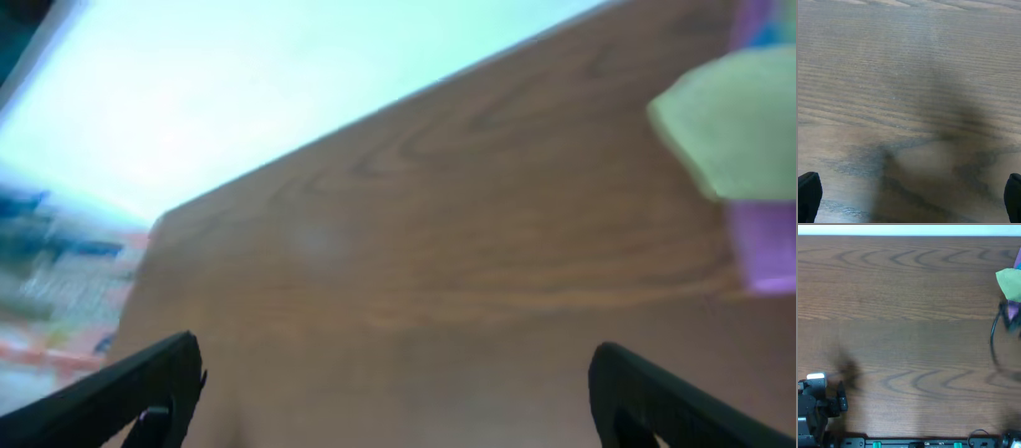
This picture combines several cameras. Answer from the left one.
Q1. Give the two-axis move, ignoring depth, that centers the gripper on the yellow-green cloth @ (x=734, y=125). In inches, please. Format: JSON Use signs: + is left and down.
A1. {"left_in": -10.4, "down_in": -0.4}

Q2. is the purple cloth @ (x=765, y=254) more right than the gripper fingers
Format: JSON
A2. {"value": true}

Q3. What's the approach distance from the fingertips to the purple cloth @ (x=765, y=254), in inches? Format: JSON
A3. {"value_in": 6.5}

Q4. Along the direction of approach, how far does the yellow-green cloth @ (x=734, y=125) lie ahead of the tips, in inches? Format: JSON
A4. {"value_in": 9.7}

